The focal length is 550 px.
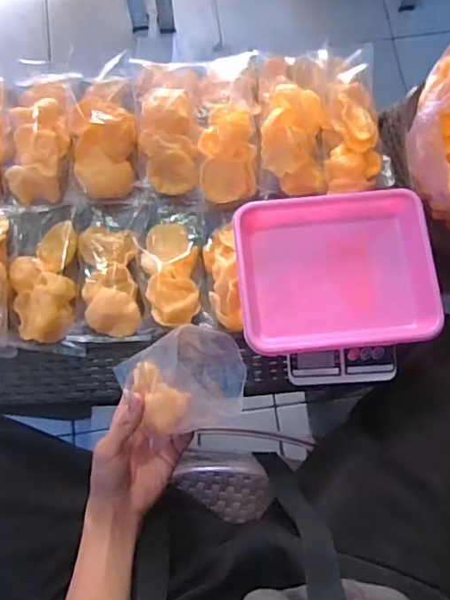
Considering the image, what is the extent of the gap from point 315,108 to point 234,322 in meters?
0.292

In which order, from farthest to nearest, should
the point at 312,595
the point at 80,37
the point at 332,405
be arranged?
the point at 80,37
the point at 332,405
the point at 312,595

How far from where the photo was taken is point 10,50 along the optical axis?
1.364 meters

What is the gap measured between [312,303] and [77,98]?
398 millimetres

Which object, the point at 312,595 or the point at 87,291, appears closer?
the point at 312,595

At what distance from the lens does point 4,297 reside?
2.113 feet

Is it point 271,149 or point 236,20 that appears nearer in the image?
point 271,149

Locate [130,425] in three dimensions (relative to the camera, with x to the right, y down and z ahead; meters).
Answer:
(-0.091, 0.121, 0.529)

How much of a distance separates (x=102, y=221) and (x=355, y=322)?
350mm

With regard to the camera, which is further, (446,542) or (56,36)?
(56,36)

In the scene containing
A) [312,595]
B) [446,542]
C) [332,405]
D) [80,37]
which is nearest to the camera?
[312,595]

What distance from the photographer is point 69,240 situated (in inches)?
27.09

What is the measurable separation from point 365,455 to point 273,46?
119.3cm

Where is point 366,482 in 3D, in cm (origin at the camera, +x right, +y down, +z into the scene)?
(15.2, 19.6, 59.0)

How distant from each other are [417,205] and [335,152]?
0.124 metres

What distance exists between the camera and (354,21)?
1401 mm

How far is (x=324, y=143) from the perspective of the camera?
713 mm

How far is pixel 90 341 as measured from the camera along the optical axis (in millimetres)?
675

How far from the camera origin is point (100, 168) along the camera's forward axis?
0.705 meters

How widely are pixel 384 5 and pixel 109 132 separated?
3.290ft

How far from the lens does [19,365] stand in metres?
0.693

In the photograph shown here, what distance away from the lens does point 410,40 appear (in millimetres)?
1370

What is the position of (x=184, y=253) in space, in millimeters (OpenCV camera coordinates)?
(-50, -57, 683)
